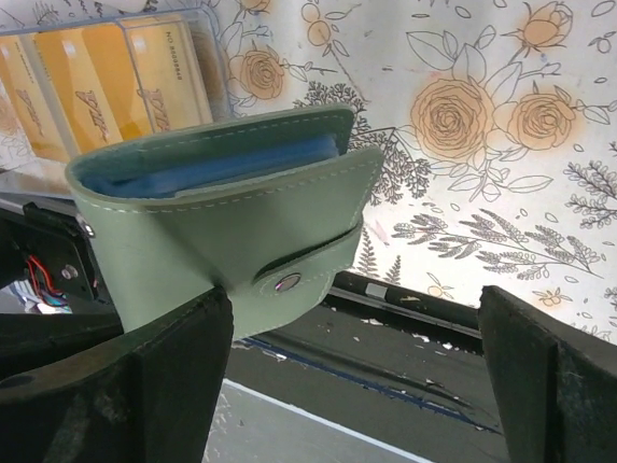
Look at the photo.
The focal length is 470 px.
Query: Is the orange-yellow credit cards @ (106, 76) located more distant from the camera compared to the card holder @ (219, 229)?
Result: yes
